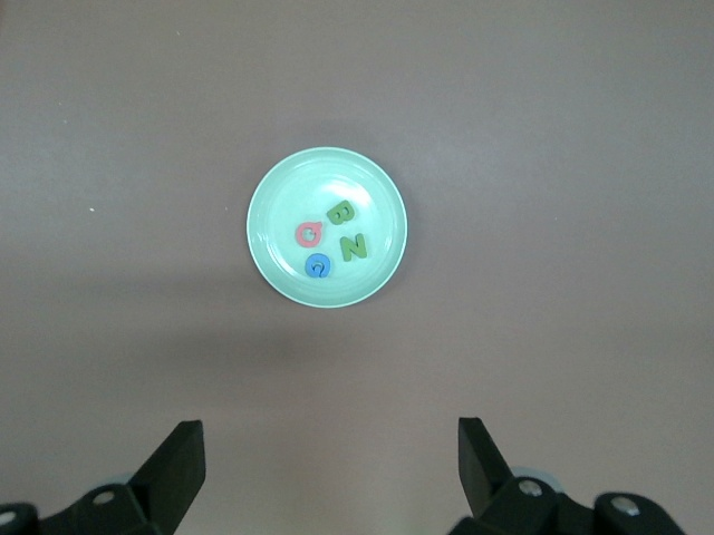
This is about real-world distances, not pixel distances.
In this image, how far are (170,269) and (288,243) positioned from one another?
15.9 centimetres

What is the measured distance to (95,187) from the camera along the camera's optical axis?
544mm

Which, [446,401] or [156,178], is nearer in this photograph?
[156,178]

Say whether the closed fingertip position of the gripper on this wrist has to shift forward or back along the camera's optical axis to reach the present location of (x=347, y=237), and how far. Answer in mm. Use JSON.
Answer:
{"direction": "forward", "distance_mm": 388}

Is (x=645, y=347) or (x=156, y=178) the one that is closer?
(x=156, y=178)

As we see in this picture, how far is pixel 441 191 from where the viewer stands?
1.811 ft

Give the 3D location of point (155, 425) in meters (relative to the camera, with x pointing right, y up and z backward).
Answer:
(-0.279, -0.213, -0.586)

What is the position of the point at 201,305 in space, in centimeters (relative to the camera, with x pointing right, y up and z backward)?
(-20.8, -4.8, -56.6)

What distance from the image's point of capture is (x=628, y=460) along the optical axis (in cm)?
60.4

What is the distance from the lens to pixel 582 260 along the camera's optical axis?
1.856 feet

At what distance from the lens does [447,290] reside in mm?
569

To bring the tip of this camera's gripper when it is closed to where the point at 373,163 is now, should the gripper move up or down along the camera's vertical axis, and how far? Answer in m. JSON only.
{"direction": "up", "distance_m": 0.187}

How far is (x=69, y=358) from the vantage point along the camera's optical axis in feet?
1.88

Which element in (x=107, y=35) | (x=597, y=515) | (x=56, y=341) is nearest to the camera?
(x=597, y=515)

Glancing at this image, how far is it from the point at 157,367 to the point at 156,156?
27.6 centimetres

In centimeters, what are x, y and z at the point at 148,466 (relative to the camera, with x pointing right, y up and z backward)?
(-5.8, -5.4, -11.7)

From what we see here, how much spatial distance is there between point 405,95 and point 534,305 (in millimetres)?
321

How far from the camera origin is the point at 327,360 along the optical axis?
578 millimetres

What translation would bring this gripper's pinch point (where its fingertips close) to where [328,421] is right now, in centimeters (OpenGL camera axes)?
(-3.2, -14.9, -42.6)

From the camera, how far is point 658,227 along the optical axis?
0.56 meters

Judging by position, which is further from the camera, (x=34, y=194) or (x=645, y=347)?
(x=645, y=347)

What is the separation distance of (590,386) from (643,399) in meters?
0.08

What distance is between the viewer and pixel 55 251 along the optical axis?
21.78 inches

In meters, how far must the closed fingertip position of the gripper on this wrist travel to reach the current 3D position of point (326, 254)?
0.40

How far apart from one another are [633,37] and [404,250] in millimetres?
387

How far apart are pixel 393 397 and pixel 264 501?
0.23 meters

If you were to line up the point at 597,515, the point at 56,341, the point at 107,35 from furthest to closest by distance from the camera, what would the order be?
the point at 56,341 → the point at 107,35 → the point at 597,515
